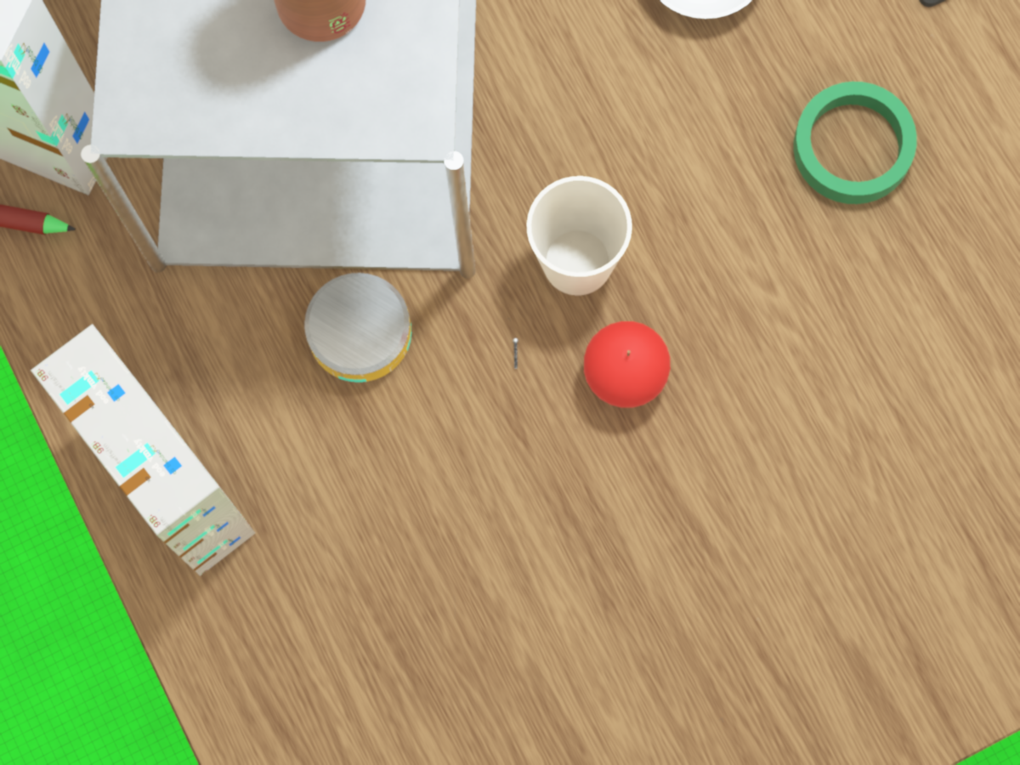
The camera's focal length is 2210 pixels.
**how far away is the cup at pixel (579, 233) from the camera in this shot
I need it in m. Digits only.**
1.83

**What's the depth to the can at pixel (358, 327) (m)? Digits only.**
1.78

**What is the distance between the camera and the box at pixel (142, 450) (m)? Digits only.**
1.59

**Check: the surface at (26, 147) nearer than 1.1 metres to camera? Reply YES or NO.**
NO

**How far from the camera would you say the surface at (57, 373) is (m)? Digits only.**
1.60

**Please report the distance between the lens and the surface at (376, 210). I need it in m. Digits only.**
1.83

